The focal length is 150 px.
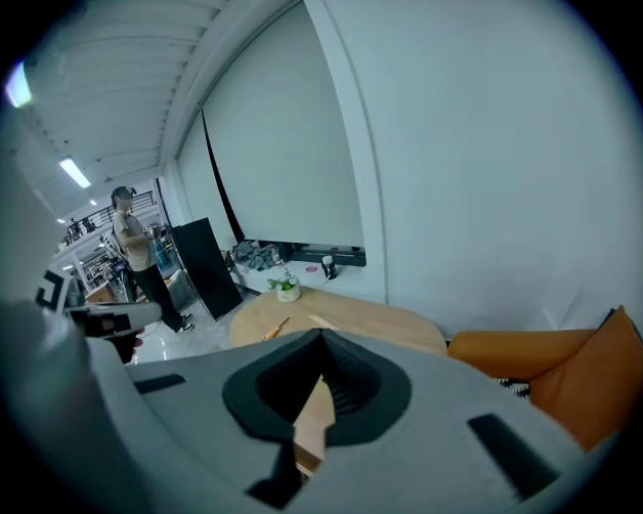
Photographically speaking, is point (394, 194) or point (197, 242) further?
point (197, 242)

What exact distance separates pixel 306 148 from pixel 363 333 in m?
1.01

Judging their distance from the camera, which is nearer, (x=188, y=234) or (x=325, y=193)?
(x=325, y=193)

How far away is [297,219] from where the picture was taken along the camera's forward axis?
112.9 cm

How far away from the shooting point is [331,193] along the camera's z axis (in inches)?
33.73

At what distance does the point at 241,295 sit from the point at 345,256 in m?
1.48

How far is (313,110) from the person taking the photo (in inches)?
25.99

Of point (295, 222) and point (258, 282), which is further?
point (258, 282)

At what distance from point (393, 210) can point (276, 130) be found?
3.088 ft

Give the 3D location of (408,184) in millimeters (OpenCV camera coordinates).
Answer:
(327, -271, 506)

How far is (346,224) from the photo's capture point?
0.89 m

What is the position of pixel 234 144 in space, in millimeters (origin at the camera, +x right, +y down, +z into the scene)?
(-834, -1077, 1168)

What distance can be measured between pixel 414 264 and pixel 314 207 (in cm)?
67.8

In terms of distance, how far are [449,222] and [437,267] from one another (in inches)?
7.75

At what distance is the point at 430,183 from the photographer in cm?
45.6

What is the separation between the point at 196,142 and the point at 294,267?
7.648 feet

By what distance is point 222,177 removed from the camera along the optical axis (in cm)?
157.0

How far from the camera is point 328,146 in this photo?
28.80 inches

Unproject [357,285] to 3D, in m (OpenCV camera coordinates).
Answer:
(0.230, 0.179, 0.954)

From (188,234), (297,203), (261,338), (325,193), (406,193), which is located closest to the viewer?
(406,193)

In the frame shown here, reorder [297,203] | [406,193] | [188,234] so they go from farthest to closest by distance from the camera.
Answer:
[188,234]
[297,203]
[406,193]

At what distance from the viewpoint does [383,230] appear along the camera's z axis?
0.65 m

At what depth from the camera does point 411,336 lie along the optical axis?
1.570 ft
